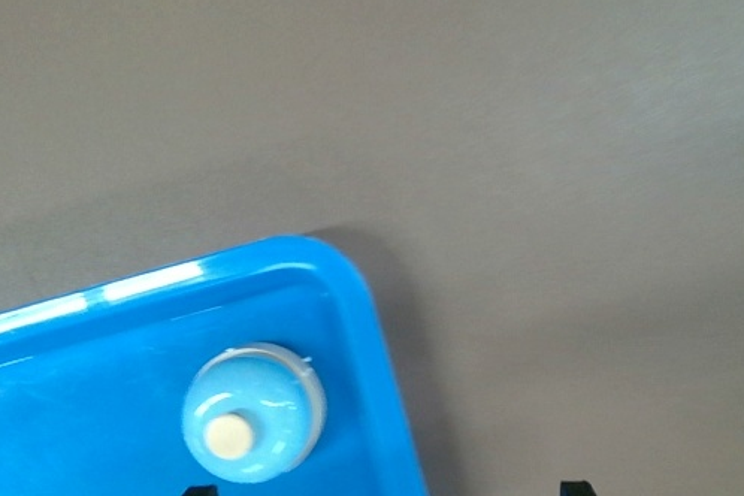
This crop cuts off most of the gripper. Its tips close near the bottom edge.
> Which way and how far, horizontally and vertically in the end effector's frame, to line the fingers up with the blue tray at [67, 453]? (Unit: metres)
0.171m left, 0.041m down.
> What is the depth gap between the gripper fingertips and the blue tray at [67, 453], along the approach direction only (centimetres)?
12.5cm.
